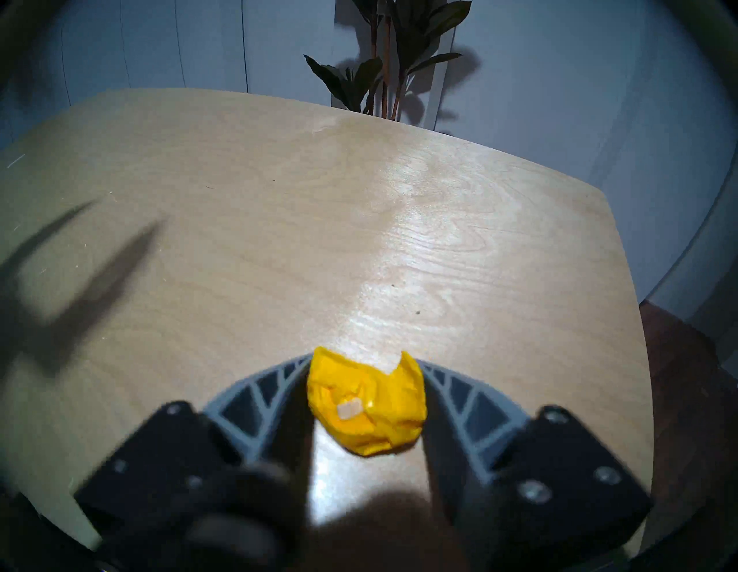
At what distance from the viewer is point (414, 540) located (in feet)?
0.26

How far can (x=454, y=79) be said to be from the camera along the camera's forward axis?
118.0 cm

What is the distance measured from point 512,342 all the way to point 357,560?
0.11m

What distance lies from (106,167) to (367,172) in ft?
0.89

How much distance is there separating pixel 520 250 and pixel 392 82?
125.1 centimetres

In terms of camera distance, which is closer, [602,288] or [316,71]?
[602,288]

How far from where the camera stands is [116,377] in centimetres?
10.5

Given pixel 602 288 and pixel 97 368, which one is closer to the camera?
pixel 97 368

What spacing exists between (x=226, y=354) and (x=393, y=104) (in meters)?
1.39

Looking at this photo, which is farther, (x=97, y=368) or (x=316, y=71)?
(x=316, y=71)

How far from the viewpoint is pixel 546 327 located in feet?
0.47

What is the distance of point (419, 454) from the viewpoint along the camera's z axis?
8.8cm

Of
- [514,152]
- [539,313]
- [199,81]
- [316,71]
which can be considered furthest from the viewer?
[199,81]

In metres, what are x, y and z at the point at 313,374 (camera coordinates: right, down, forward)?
(-0.017, 0.030, 0.094)

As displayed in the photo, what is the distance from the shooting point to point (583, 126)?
1.03 m

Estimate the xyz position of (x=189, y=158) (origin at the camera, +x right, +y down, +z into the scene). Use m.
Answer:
(-0.169, -0.123, 0.249)

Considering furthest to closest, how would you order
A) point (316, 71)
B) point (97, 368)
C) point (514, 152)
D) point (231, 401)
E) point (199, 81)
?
1. point (199, 81)
2. point (514, 152)
3. point (316, 71)
4. point (97, 368)
5. point (231, 401)

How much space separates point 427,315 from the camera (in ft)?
0.47

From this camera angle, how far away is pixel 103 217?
0.18 metres

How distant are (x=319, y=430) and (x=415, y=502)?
41mm

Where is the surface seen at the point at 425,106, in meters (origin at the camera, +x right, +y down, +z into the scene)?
(0.263, -0.789, 1.160)

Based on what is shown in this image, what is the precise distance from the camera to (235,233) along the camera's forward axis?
6.90 inches

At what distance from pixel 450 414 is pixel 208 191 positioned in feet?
0.74
